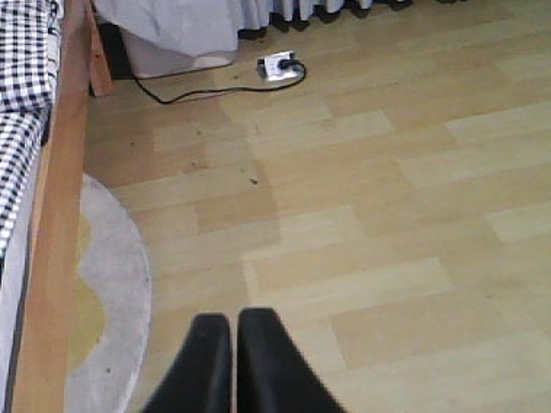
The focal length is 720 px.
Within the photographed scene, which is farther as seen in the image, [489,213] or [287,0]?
[287,0]

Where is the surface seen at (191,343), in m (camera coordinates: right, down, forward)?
(-0.012, 0.020, 0.102)

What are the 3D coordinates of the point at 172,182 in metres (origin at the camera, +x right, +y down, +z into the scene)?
(-0.259, -0.060, 1.799)

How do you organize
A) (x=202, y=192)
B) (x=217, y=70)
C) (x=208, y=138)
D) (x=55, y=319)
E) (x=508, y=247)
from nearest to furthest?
1. (x=55, y=319)
2. (x=508, y=247)
3. (x=202, y=192)
4. (x=208, y=138)
5. (x=217, y=70)

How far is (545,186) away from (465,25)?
2.860ft

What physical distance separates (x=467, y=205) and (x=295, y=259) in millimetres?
401

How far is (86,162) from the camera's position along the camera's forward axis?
75.45 inches

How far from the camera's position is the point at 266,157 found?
1.843 meters

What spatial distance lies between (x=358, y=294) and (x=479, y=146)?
0.585 metres

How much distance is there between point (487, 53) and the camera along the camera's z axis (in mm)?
2164

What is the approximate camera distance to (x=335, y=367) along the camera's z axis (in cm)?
129.4

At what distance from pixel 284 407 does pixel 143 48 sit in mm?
2202

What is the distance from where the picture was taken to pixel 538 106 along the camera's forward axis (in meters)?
1.902

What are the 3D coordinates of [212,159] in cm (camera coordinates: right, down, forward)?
(-16.2, -12.3, 186.1)

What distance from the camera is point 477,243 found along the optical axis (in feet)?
4.961

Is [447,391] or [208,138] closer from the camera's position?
[447,391]

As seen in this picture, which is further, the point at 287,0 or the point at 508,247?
the point at 287,0

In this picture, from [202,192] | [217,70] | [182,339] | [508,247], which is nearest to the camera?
[182,339]

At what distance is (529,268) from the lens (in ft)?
4.736

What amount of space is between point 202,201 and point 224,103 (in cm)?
47.1

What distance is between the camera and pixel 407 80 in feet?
6.839

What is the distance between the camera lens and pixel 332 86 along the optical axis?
6.918ft

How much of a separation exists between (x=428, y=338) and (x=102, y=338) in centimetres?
60.8
